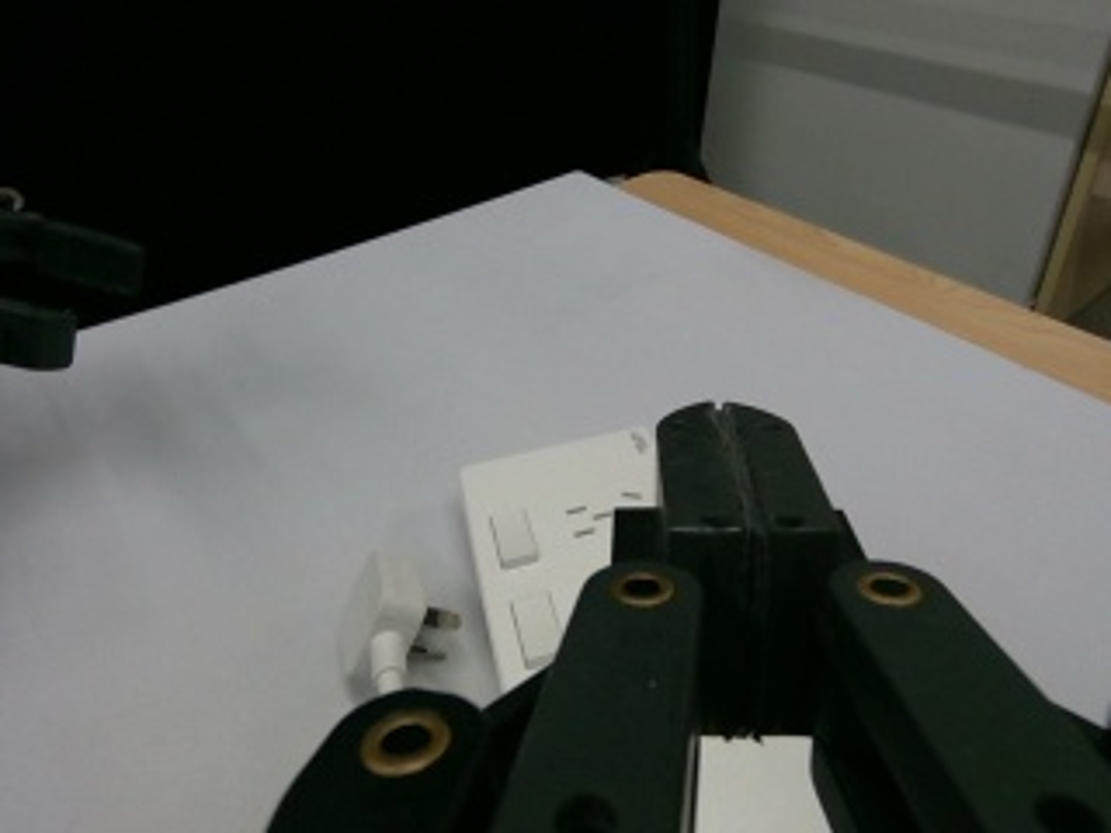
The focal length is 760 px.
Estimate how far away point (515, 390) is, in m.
0.406
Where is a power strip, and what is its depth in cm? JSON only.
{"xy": [543, 494], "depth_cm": 30.7}
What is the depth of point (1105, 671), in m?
0.264
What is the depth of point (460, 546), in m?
0.318
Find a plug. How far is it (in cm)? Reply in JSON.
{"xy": [390, 616], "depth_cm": 24.8}
